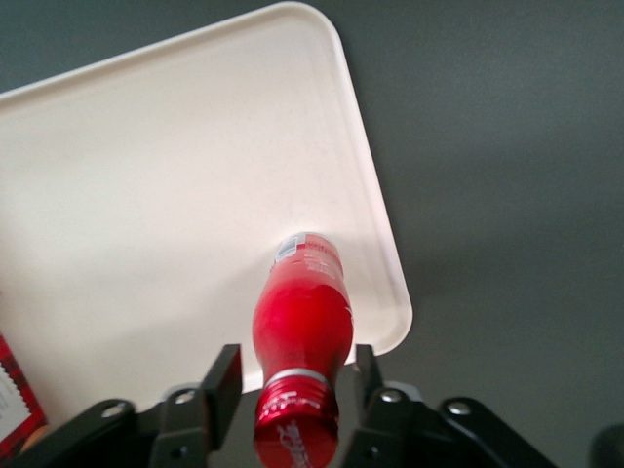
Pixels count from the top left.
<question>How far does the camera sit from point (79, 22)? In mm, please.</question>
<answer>Estimated at 255 mm.</answer>
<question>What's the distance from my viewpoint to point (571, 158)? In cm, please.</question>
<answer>The camera is 28.1 cm from point (571, 158).</answer>
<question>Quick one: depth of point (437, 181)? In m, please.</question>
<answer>About 0.282 m from the camera.</answer>
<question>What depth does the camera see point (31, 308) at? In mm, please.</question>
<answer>293 mm or so.</answer>
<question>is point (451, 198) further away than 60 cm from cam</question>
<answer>no</answer>
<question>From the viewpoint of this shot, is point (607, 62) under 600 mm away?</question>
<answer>yes</answer>
